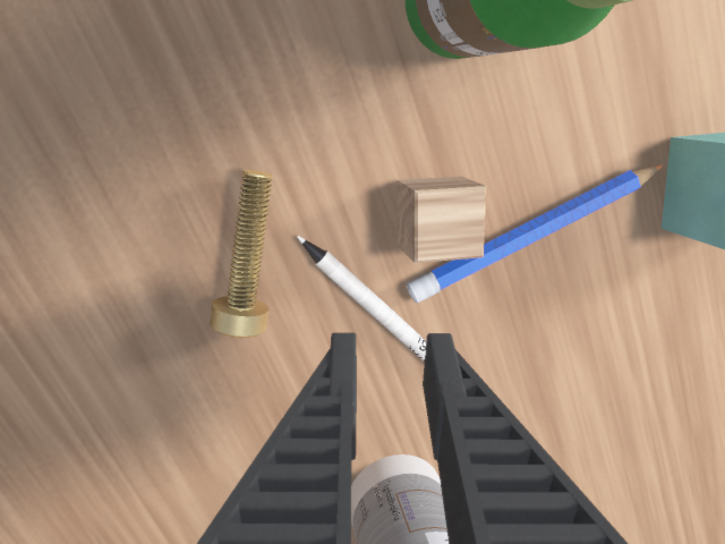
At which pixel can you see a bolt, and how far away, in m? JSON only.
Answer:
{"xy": [247, 254], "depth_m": 0.221}

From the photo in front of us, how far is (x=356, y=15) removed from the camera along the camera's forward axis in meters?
0.22

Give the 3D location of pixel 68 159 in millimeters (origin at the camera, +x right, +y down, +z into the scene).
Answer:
(-110, -42, 214)

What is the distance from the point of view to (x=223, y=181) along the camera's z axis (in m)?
0.23

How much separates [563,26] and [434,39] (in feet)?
0.22

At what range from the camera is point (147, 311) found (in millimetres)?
237

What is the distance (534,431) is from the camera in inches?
11.57

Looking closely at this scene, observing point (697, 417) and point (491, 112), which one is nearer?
point (491, 112)

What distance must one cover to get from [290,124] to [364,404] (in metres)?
0.13

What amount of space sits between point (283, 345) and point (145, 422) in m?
0.07

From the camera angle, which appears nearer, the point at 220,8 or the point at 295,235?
the point at 220,8

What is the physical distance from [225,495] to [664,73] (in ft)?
0.91

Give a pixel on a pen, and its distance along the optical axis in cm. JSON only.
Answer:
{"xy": [366, 298], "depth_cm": 24.5}

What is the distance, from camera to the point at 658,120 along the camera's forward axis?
25.5 cm

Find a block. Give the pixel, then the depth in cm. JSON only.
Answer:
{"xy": [441, 219], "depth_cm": 21.9}

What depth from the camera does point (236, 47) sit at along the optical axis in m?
0.21

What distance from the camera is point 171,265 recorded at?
0.23 m

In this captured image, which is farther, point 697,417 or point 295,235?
point 697,417

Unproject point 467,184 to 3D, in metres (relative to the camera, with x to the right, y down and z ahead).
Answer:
(0.041, -0.035, 0.225)

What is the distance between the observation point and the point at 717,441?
32.0 centimetres

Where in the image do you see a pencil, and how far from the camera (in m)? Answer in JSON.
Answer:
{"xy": [530, 232], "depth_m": 0.249}
